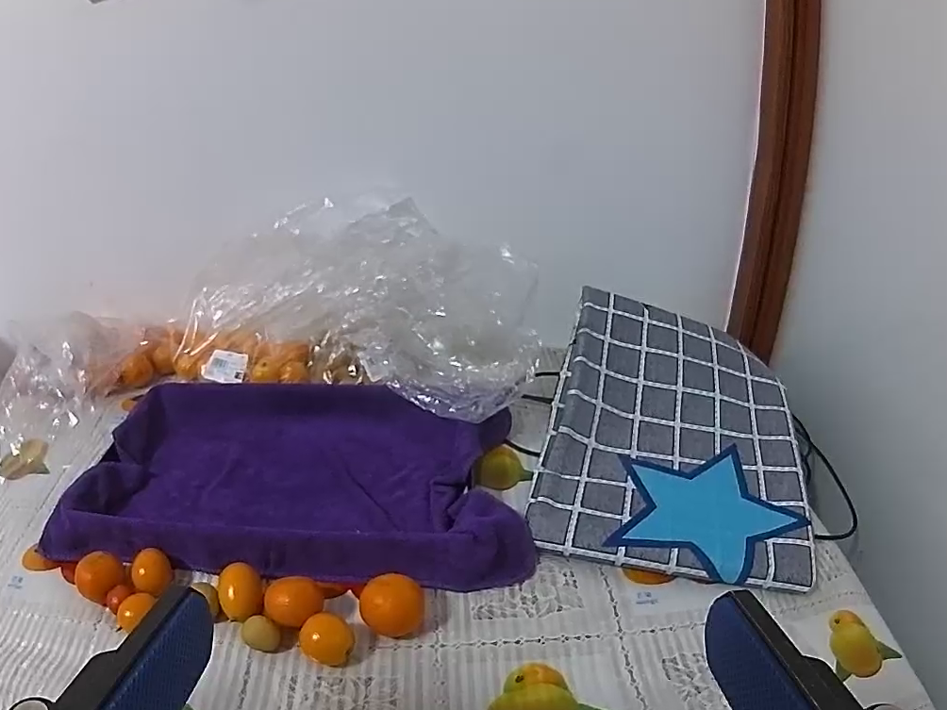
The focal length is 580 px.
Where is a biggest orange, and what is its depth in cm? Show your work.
Pixel: (392, 606)
Endpoints: (358, 605), (424, 605)
Size in the image = 424 - 358 = 66 px
Actual size ≈ 4.2 cm
Depth = focal length · actual size / size in the image = 580 · 4.2 / 66 = 36.9 cm
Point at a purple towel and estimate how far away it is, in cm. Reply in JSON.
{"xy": [283, 479], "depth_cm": 49.0}
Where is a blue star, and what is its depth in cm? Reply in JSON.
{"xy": [702, 508], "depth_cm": 43.9}
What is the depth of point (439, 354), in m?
0.579
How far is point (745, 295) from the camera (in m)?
0.691
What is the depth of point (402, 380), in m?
0.563
